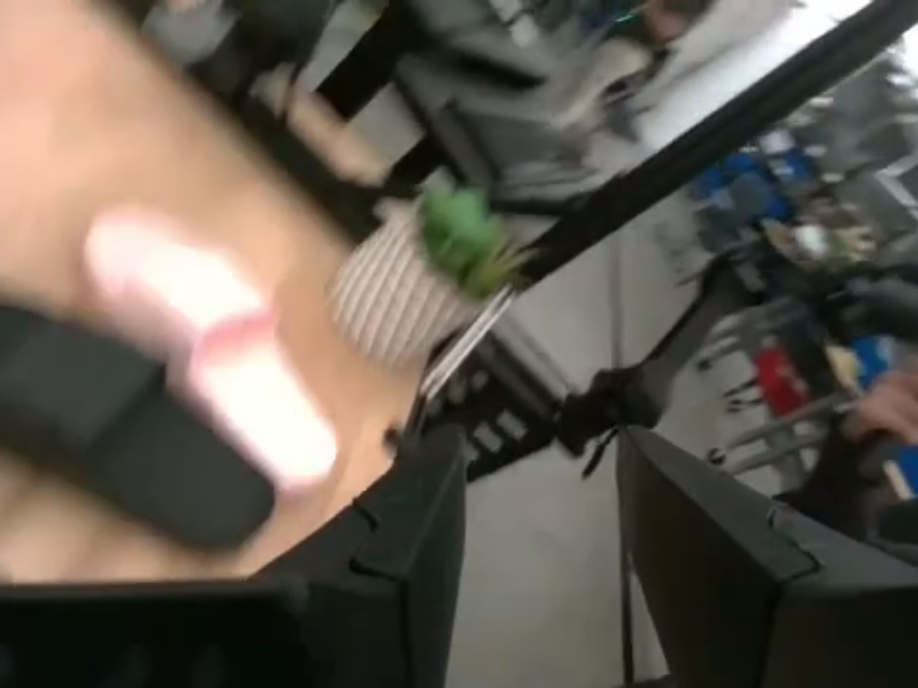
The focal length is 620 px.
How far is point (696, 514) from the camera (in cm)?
7.5
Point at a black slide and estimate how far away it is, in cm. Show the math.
Pixel: (58, 414)
Opposite edges: (48, 470), (117, 339)
Size in pixels = sqrt((117 - 48)^2 + (470 - 339)^2) = 148 px
Actual size: about 8.4 cm
Depth = focal length * actual size / size in pixels = 620 * 8.4 / 148 = 35.2 cm
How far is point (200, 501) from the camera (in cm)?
40.4
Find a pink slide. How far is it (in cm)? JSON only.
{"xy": [221, 374], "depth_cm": 45.6}
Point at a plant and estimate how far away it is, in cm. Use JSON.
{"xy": [422, 269], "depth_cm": 59.0}
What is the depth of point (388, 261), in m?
0.61
